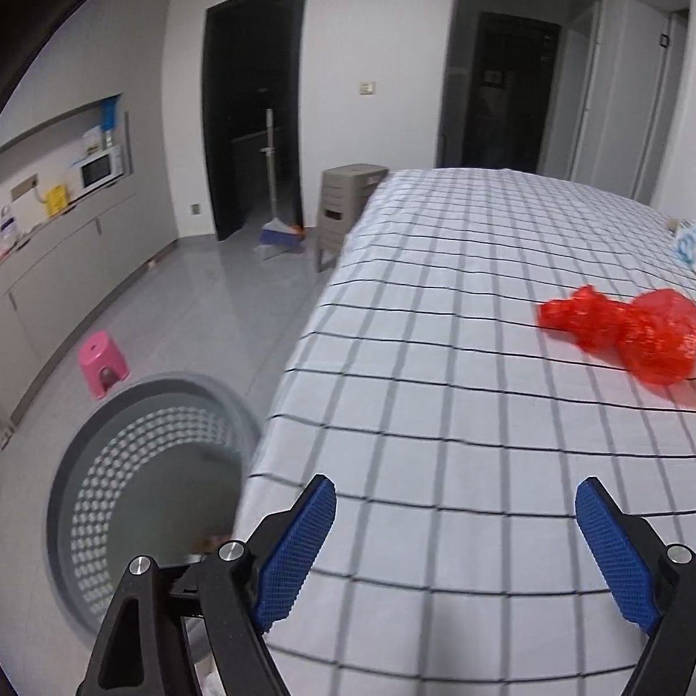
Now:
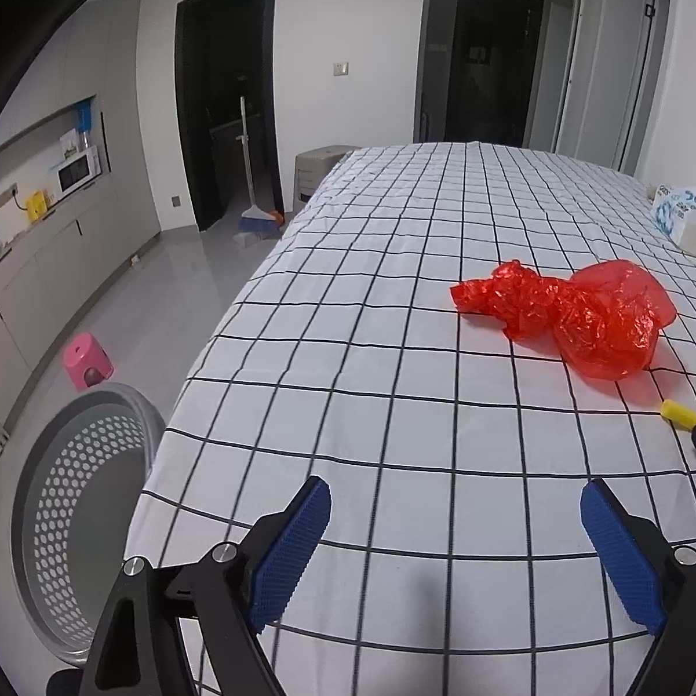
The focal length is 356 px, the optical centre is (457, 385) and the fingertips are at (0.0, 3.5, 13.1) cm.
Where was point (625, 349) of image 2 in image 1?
[679, 359]
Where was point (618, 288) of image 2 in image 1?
[668, 311]
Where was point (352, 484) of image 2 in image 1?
[482, 462]
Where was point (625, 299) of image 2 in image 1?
[674, 320]
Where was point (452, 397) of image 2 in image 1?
[547, 394]
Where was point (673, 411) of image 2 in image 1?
out of view
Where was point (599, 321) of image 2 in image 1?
[658, 337]
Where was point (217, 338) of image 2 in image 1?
[315, 335]
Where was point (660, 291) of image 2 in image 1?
out of view
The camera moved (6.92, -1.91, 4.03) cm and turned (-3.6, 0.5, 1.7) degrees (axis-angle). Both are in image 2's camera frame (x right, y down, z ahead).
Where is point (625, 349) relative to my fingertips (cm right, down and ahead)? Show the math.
Match in image 1: (679, 359)
Lens distortion: too large to triangulate
Depth by eye ≈ 21.1 cm
Right of the camera ≈ 10.9 cm
Down from the camera ≈ -2.3 cm
From the fingertips = (right, down, depth) - fingertips = (10.9, -2.3, 21.1) - (0.0, 3.5, 13.1) = (10.9, -5.8, 8.0) cm
Would the fingertips close on that exact spot? no
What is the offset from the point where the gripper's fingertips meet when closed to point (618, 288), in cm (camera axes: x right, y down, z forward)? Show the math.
Match in image 1: (668, 311)
Lens distortion: too large to triangulate
Depth by eye ≈ 22.6 cm
Right of the camera ≈ 11.4 cm
Down from the camera ≈ -6.8 cm
From the fingertips = (right, down, depth) - fingertips = (11.4, -6.8, 22.6) - (0.0, 3.5, 13.1) = (11.4, -10.3, 9.5) cm
Would the fingertips close on that exact spot? no
